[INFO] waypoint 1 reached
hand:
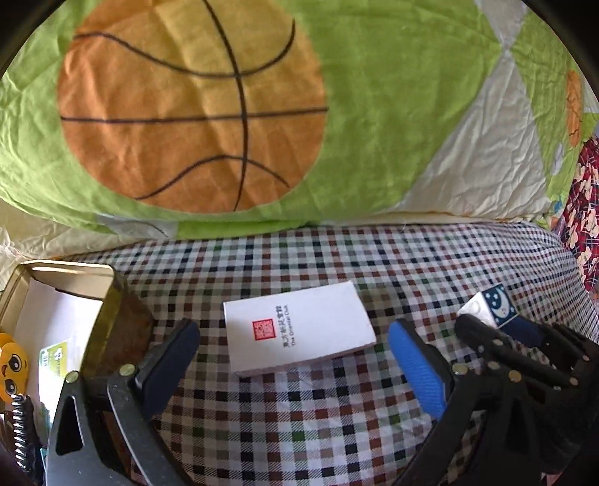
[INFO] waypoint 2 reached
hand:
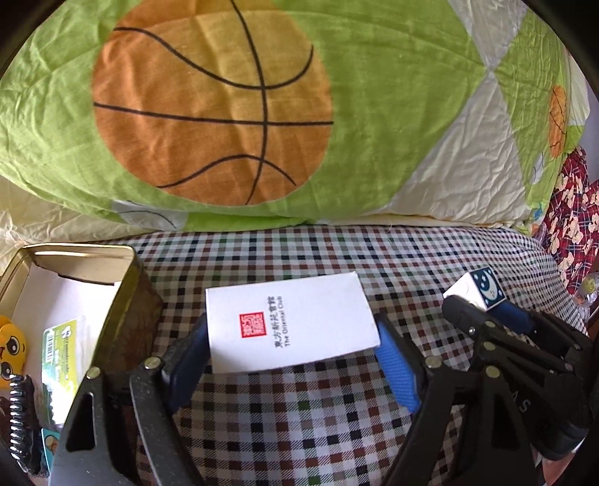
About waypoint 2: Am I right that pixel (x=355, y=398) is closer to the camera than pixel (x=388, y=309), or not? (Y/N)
Y
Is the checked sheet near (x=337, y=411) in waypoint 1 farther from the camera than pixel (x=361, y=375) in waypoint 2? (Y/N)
N
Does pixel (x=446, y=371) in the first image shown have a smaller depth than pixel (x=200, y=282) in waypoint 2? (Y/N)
Y
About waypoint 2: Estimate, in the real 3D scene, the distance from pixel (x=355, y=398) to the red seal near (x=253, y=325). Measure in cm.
8.2 cm
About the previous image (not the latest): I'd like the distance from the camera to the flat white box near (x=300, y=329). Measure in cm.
11.2 cm
